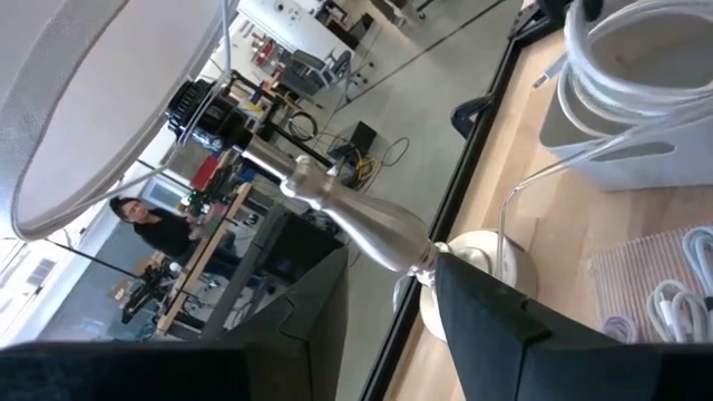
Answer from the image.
[request] Estimate how far the spot at pixel [284, 27] lies from the white bin at pixel [666, 168] in the physical scene.
[reply] 16.2 ft
[request] What's farther from the viewpoint: the white bin at pixel [666, 168] or the spot at pixel [57, 289]?
[reply] the spot at pixel [57, 289]
[request] Estimate how far from the lens the lamp stem at pixel [357, 227] is.
[reply] 1.0 ft
[request] In three-dimensional space, how far apart are the lamp stem at pixel [357, 227] and the spot at pixel [394, 235]?
[reply] 0.1 ft
[request] Would the spot at pixel [394, 235] be more than 3 ft from the camera in this shot?
[reply] no
[request] What depth does the camera see the spot at pixel [42, 296] at?
[reply] 11.0 ft
